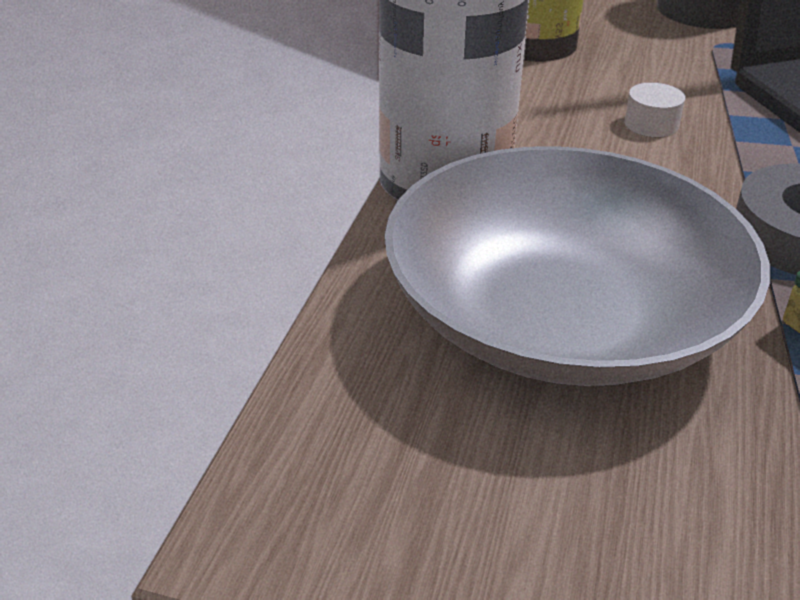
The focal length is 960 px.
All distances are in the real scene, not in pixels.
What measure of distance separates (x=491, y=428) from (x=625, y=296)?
0.316 feet

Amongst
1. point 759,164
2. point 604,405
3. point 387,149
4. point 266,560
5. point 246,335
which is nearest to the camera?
point 266,560

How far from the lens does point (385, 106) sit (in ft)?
1.447

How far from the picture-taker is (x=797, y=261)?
418 millimetres

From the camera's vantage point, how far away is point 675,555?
30.7 cm

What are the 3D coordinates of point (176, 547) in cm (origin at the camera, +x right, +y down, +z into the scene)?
(-7.1, 7.9, 30.7)

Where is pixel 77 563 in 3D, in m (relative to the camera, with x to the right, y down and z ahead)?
(-0.360, 0.294, 1.073)

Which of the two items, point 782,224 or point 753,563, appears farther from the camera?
point 782,224

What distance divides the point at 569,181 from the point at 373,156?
137.3 centimetres

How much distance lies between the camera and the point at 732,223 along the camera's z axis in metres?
0.396

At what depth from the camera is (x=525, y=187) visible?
44.0cm

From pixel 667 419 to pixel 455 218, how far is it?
0.427 feet

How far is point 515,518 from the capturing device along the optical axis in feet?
1.043

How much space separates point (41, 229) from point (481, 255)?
132.8 cm

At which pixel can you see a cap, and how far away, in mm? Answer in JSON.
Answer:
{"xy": [654, 109], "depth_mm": 513}

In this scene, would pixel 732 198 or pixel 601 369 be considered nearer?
pixel 601 369

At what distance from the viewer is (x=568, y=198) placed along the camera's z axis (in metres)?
0.440

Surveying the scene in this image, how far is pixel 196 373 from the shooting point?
132.0cm
